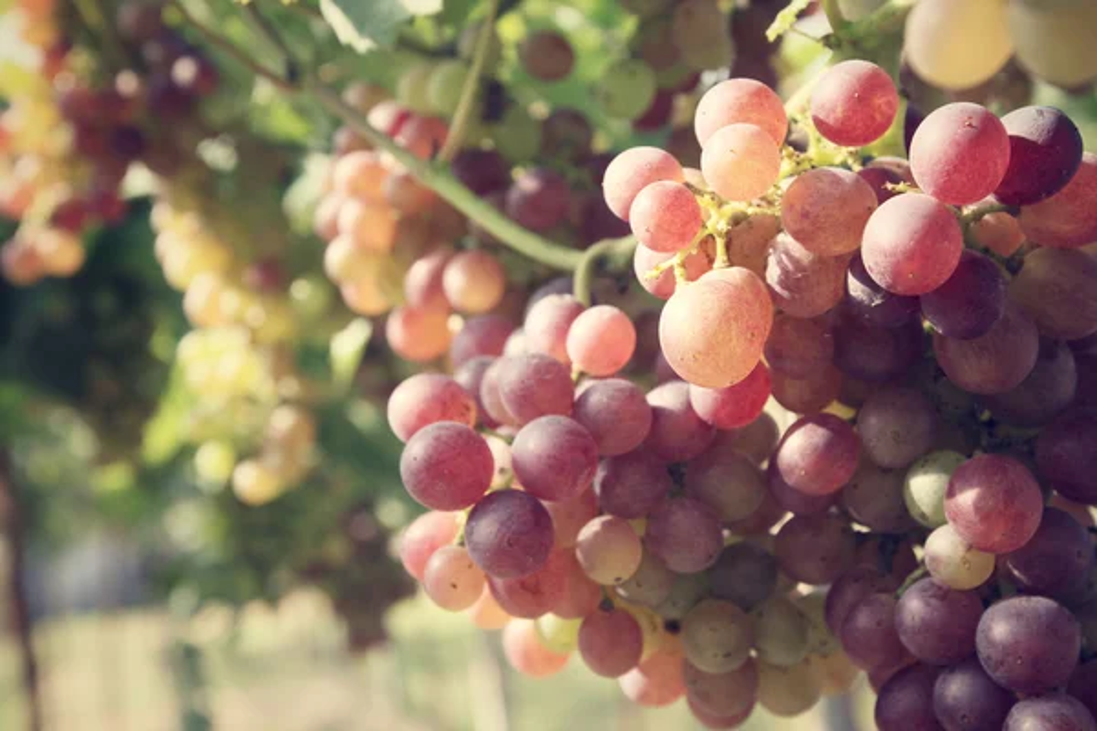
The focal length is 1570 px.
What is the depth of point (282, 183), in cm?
52.5
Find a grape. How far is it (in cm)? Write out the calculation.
Location: (991, 355)
Opposite edges: (946, 371), (1039, 337)
Apparent size = √((1039 - 946)² + (371 - 337)²) = 99 px
Actual size ≈ 1.7 cm
Depth = focal length · actual size / apparent size = 1570 · 1.7 / 99 = 27.0 cm
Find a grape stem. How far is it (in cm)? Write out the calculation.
Location: (600, 254)
Opposite edges: (575, 295), (629, 236)
Apparent size = √((629 - 575)² + (295 - 236)²) = 80 px
Actual size ≈ 1.6 cm
Depth = focal length · actual size / apparent size = 1570 · 1.6 / 80 = 31.4 cm
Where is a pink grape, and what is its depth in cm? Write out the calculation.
Location: (717, 328)
Opposite edges: (682, 377), (756, 275)
Apparent size = √((756 - 682)² + (377 - 275)²) = 126 px
Actual size ≈ 2.1 cm
Depth = focal length · actual size / apparent size = 1570 · 2.1 / 126 = 26.2 cm
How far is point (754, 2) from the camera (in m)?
0.369
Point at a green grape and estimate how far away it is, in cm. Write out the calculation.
Location: (929, 487)
Opposite edges: (918, 521), (942, 450)
Apparent size = √((942 - 918)² + (521 - 450)²) = 75 px
Actual size ≈ 1.3 cm
Depth = focal length · actual size / apparent size = 1570 · 1.3 / 75 = 27.2 cm
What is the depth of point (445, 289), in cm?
36.1
